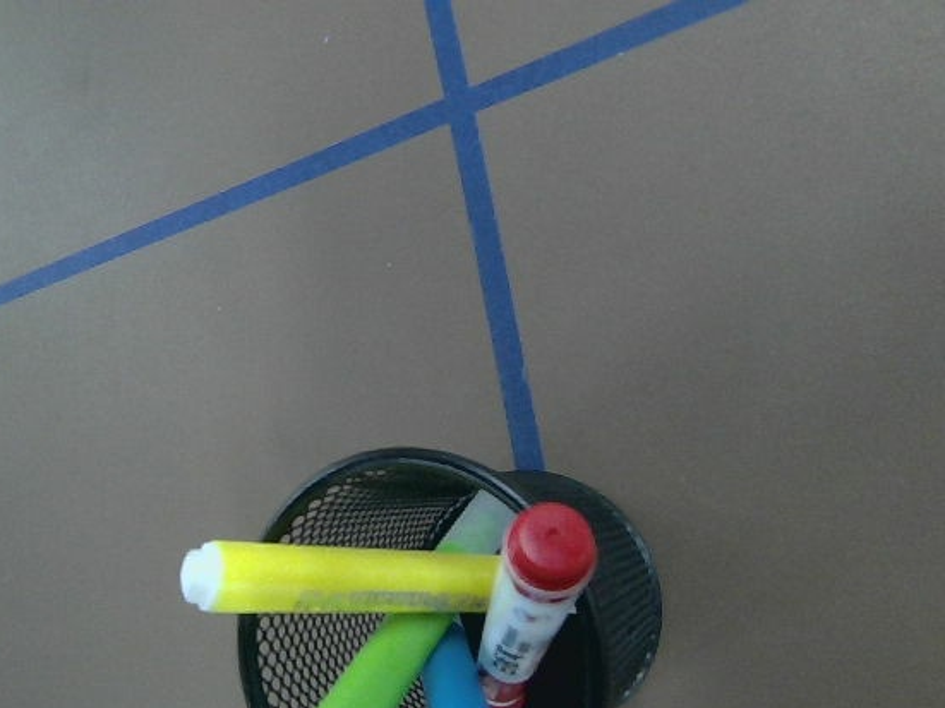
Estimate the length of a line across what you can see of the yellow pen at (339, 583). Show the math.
Physical size ≈ 1.3 cm
Opposite edges: (338, 612), (342, 547)
Size in the image = √((342 − 338)² + (612 − 547)²) = 65 px
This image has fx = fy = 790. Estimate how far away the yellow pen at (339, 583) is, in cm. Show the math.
Depth = focal length × physical size / size in the image = 790 × 1.3 / 65 = 15.8 cm
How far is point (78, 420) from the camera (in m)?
0.359
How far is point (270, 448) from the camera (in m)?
0.312
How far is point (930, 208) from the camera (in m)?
0.221
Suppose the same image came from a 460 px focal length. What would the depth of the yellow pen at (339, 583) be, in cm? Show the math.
Depth = focal length × physical size / size in the image = 460 × 1.3 / 65 = 9.2 cm
